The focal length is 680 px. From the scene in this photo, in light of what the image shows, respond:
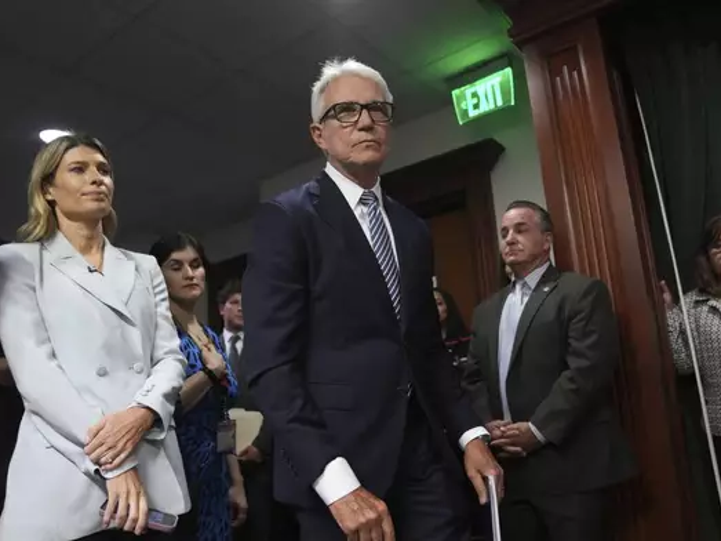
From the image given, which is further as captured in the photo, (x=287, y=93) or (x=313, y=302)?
(x=287, y=93)

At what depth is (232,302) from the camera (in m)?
3.15

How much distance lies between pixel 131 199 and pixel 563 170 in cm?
361

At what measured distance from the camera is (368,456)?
102 centimetres

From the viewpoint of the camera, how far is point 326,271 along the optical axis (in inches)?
43.3

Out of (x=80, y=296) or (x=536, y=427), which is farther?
(x=536, y=427)

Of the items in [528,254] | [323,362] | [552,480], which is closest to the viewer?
[323,362]

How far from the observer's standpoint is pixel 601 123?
7.69 feet

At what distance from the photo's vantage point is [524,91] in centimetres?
362

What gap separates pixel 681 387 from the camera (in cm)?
228

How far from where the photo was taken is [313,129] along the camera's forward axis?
1265 mm

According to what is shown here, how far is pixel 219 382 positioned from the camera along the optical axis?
5.63 feet

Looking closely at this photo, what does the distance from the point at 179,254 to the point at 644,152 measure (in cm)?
166

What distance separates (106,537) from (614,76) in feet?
7.15

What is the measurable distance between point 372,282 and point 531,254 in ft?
3.72

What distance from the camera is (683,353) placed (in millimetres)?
2230

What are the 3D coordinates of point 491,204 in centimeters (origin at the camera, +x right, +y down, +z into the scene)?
(71, -35, 365)

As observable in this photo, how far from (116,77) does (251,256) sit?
9.13 ft

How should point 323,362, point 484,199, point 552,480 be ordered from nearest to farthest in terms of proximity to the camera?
point 323,362
point 552,480
point 484,199

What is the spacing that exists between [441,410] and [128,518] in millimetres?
537

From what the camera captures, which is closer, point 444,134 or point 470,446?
point 470,446

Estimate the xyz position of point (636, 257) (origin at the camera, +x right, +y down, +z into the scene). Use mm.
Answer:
(911, -43, 2219)

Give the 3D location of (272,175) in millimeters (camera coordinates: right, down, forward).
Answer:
(-625, -669, 4805)
